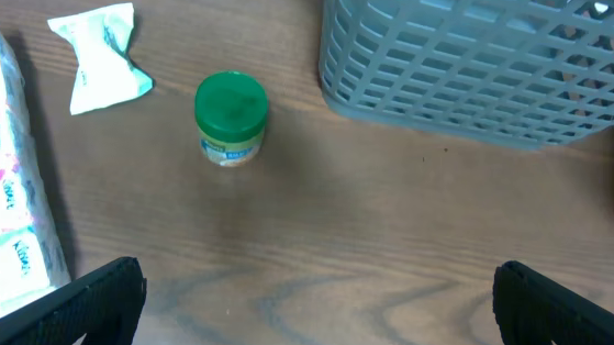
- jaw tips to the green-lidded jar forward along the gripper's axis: 24 cm
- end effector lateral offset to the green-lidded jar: Left by 8 cm
